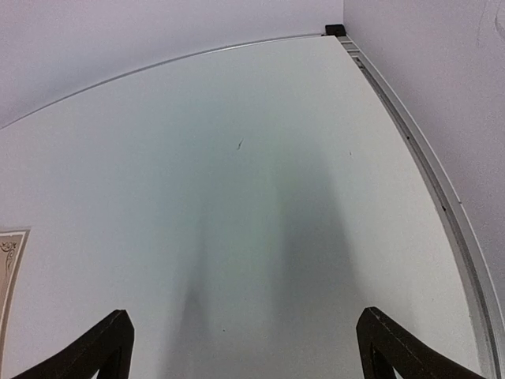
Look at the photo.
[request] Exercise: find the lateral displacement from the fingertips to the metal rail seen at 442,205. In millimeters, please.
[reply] 143 mm to the right to line up with the metal rail seen at 442,205.
